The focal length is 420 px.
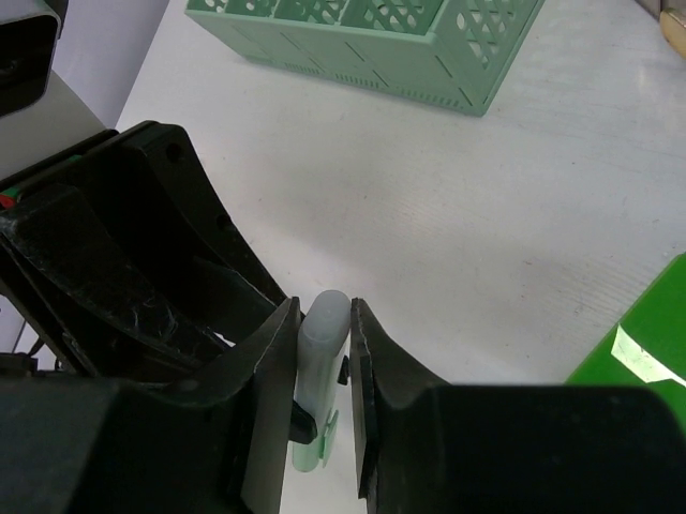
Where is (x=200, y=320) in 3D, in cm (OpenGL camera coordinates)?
(-6.7, -2.7, -19.9)

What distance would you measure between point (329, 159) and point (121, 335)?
0.269 m

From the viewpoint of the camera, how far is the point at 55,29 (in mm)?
124

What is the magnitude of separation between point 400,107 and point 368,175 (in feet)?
0.202

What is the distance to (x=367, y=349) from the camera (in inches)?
3.87

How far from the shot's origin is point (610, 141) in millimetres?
249

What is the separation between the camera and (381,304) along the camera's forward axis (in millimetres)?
320

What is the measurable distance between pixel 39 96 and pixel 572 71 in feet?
0.960

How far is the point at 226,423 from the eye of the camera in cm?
6.0

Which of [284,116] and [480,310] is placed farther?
[284,116]

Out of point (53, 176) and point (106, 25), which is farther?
point (106, 25)

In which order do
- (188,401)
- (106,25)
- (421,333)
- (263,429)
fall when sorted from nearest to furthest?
(188,401) < (263,429) < (421,333) < (106,25)

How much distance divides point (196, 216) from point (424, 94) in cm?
22.3

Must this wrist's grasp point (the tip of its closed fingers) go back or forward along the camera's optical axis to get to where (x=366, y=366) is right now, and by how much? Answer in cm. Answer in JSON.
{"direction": "back", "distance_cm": 5.9}

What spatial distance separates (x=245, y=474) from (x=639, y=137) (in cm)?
27.5

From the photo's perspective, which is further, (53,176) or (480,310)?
(480,310)

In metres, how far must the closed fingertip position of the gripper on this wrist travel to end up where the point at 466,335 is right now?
0.157

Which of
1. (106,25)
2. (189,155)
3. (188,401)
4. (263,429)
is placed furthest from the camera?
(106,25)

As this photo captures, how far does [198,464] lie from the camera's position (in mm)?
55

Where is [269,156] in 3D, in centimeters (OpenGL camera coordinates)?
(-7.7, 11.1, -43.8)

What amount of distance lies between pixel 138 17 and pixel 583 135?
721mm

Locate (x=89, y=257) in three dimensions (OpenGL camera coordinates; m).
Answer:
(-0.078, 0.002, -0.128)

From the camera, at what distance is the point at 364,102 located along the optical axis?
1.227ft

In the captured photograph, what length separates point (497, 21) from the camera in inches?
10.61

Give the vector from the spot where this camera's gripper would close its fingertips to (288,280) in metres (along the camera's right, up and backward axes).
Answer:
(-0.043, 0.001, -0.234)

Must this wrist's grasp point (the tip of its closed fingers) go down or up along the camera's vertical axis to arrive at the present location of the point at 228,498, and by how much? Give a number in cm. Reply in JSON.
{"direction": "down", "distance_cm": 2.3}

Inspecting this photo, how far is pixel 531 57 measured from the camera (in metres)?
0.289
